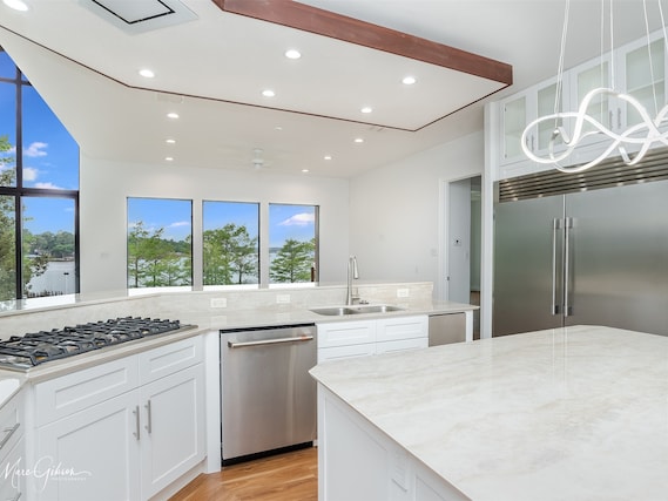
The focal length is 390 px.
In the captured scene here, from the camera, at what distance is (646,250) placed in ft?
7.72

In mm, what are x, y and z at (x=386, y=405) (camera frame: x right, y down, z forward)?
(140, 410, 1026)

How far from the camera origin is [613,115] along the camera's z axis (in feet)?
8.42

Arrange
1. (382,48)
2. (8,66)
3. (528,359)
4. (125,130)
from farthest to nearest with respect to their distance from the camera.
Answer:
(8,66) > (125,130) > (382,48) > (528,359)

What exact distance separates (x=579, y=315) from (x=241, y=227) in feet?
18.9

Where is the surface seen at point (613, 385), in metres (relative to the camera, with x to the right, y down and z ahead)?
(0.84, 0.40, 1.14)

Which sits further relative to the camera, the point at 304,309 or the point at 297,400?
the point at 304,309

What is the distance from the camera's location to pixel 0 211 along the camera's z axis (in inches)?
218

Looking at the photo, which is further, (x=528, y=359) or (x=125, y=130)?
(x=125, y=130)

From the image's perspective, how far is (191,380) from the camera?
2.15 meters

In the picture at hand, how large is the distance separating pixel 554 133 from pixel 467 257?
389 centimetres

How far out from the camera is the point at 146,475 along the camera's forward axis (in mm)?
1863

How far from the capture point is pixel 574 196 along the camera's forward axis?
2761 mm

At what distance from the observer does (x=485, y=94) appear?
9.73 ft

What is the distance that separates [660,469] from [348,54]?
7.73 feet

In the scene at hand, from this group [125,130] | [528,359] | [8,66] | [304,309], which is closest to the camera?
[528,359]

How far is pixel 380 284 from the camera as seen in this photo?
342 cm

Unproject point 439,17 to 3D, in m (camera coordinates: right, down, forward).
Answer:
(0.62, -1.36, 2.25)

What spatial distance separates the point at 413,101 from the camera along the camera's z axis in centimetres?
310

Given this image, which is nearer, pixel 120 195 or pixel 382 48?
pixel 382 48

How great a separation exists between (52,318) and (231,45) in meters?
1.77

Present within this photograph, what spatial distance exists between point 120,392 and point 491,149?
3.33 m

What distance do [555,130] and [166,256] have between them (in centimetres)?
647
